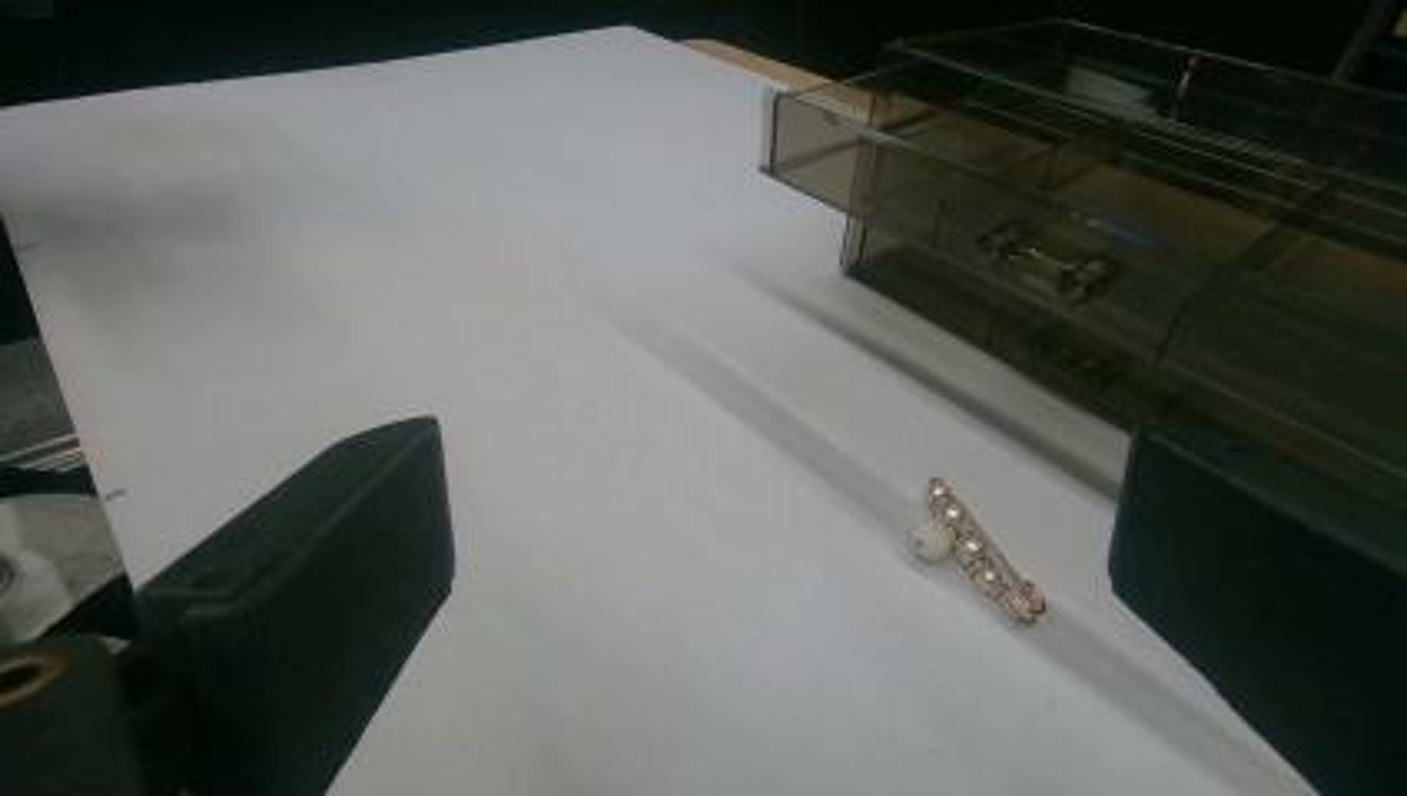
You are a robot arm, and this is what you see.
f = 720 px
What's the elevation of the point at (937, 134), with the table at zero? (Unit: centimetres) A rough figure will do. 8 centimetres.
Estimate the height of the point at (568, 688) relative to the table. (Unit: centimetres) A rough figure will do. 0 centimetres.
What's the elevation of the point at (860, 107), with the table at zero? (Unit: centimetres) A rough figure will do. 9 centimetres.
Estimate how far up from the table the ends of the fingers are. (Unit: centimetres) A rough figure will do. 10 centimetres.
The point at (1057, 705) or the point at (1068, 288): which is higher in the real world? The point at (1068, 288).
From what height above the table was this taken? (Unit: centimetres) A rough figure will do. 17 centimetres.
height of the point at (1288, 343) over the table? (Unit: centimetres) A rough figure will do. 9 centimetres.
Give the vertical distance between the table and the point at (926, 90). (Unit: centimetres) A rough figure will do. 9 centimetres.
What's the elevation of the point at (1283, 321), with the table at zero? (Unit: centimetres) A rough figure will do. 9 centimetres.
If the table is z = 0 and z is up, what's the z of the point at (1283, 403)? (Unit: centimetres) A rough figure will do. 7 centimetres.
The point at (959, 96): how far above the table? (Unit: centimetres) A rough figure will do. 9 centimetres.
